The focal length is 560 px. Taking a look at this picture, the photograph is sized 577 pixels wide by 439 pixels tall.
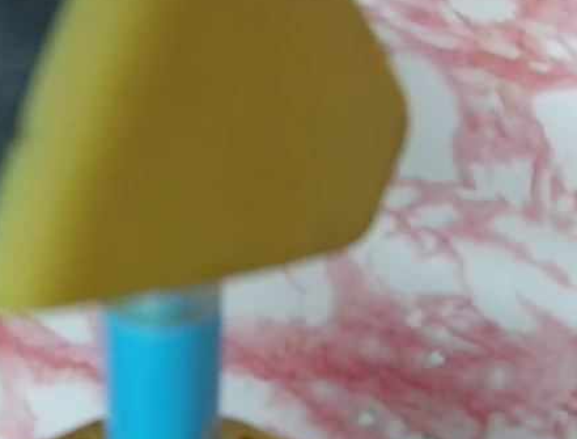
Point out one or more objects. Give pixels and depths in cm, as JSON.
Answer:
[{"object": "blue pen", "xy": [162, 400], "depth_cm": 5.7}]

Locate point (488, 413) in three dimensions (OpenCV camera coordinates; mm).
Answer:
(85, 79, 200)

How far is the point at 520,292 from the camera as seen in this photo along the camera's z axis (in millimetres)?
222

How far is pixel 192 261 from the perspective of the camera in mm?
35

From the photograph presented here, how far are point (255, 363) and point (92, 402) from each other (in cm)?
7.1

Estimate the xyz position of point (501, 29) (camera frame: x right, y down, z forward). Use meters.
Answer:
(0.133, -0.107, 0.292)

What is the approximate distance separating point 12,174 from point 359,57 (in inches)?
1.05

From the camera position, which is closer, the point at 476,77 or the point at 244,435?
the point at 244,435

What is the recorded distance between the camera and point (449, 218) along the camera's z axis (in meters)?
0.241

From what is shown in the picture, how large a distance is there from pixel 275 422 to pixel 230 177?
19.0 cm

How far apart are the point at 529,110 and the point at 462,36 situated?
0.061 metres

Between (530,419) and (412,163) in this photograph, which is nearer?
(530,419)

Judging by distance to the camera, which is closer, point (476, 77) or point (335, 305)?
point (335, 305)

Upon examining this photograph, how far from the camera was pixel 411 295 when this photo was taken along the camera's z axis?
226mm

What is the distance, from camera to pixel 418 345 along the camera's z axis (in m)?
0.217

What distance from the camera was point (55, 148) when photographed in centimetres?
2.7

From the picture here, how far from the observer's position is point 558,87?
271 mm

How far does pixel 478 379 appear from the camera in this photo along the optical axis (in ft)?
0.680
